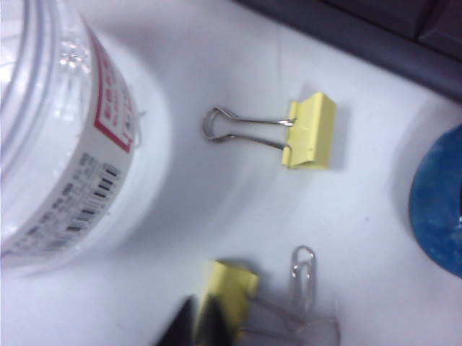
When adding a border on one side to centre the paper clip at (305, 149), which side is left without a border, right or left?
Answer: Left.
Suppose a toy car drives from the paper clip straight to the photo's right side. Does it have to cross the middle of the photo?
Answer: No.
